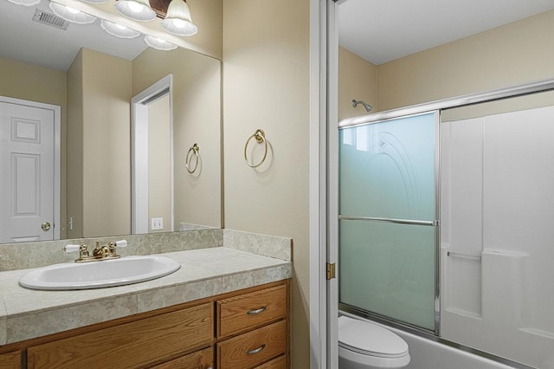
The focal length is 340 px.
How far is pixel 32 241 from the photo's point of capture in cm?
143

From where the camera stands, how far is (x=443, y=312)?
9.20ft

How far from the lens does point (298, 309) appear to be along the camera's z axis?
1565 millimetres

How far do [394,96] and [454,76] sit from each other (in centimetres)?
53

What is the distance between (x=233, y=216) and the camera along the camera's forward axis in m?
1.95

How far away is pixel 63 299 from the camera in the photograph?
40.3 inches

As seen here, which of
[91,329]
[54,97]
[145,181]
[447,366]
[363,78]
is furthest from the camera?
[363,78]

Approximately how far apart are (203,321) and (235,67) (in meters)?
1.37

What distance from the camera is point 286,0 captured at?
5.40 ft

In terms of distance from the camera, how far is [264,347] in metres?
1.47

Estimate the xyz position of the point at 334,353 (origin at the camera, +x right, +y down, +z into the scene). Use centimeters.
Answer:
(26, 76, 153)

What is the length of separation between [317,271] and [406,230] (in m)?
1.25

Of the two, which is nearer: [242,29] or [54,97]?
[54,97]

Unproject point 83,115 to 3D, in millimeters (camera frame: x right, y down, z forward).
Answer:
(-898, -320, 1580)

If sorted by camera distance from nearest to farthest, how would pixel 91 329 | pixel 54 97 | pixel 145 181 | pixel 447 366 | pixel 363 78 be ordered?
pixel 91 329 → pixel 54 97 → pixel 145 181 → pixel 447 366 → pixel 363 78

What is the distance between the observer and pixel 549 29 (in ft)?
7.66

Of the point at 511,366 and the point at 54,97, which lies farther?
the point at 511,366

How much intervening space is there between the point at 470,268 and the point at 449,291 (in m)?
0.26

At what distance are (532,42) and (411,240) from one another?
1.64 meters

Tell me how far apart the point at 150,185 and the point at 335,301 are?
110 centimetres

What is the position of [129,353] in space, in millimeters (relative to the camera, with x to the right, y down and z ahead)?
(-475, 545, 1096)

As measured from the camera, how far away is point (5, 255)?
4.47ft
